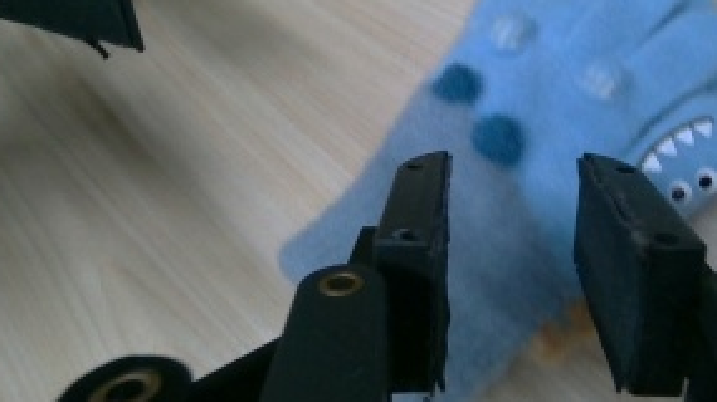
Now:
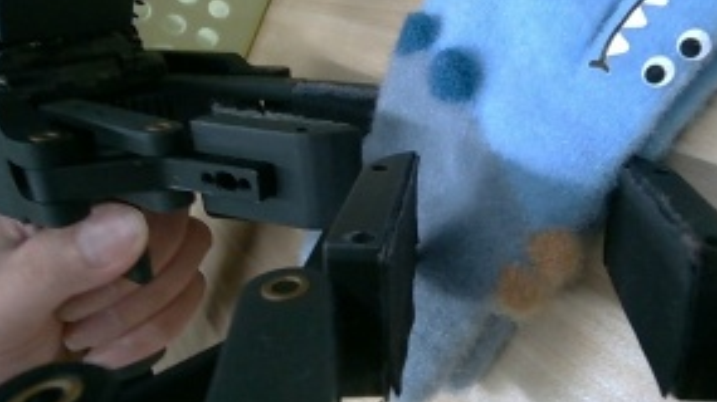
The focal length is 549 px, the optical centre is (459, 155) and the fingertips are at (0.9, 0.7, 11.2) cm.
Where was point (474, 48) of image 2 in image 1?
[519, 120]
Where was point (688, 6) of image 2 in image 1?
[708, 151]
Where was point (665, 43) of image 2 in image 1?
[688, 173]
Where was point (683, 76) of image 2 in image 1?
[696, 202]
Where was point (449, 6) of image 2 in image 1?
[491, 69]
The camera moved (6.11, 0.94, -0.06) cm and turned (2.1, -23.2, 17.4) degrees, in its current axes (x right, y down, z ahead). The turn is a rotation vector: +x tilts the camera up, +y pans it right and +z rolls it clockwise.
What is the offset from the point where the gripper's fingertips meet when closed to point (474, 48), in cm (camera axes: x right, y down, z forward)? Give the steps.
Same point in image 1: (519, 120)
Lens distortion: small
Corrected for the turn = (519, 120) rotated by (-2.1, 23.2, -17.4) degrees = (752, 81)
Shift in x = 752 - 474 = 278 px
Pixels from centre = 752 - 459 = 293 px
Depth = (focal length * move right - pixels from centre * move ahead) / shift = (549 * 6.11 - 293 * (-0.06)) / 278 = (3354.39 - (-17.58)) / 278 = 3371.97 / 278 = 12.1 cm
Right of the camera = (x - centre x) * depth / focal length = (474 - 459) * 12.1 / 549 = 0.3 cm
Down from the camera = (y - centre y) * depth / focal length = (48 - 155) * 12.1 / 549 = -2.4 cm
Offset = (right, down, depth) - fingertips = (0.3, -2.4, 12.1) - (0.9, 0.7, 11.2) = (-0.6, -3.1, 0.9) cm
Between the fingers? no
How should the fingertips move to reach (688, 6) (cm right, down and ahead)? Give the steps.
Same point in image 1: (708, 151)
Lens distortion: small
Corrected for the turn = (708, 151) rotated by (-2.1, 23.2, -17.4) degrees = (1038, 32)
Shift in x = 1038 - 688 = 350 px
Pixels from centre = 1038 - 459 = 579 px
Depth = (focal length * move right - pixels from centre * move ahead) / shift = (549 * 6.11 - 579 * (-0.06)) / 350 = (3354.39 - (-34.74)) / 350 = 3389.13 / 350 = 9.7 cm
Right of the camera = (x - centre x) * depth / focal length = (688 - 459) * 9.7 / 549 = 4.0 cm
Down from the camera = (y - centre y) * depth / focal length = (6 - 155) * 9.7 / 549 = -2.6 cm
Offset = (right, down, depth) - fingertips = (4.0, -2.6, 9.7) - (0.9, 0.7, 11.2) = (3.1, -3.3, -1.5) cm
Between the fingers? no
